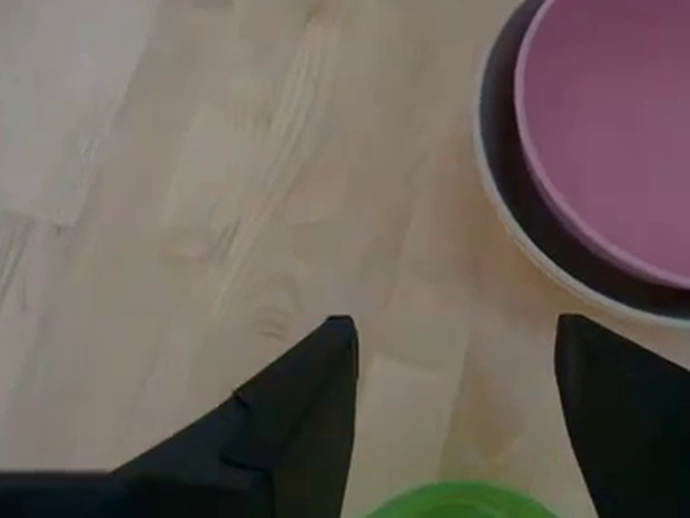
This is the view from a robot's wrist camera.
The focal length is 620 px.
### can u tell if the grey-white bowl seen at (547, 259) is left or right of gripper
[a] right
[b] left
a

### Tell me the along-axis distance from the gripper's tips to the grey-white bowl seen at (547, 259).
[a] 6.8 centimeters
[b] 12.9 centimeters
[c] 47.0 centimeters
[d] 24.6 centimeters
b

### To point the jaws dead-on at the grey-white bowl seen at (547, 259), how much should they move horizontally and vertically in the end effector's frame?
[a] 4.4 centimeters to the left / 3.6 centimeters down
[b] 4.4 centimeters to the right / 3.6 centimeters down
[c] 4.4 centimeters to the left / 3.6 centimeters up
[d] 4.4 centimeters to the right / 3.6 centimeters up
b

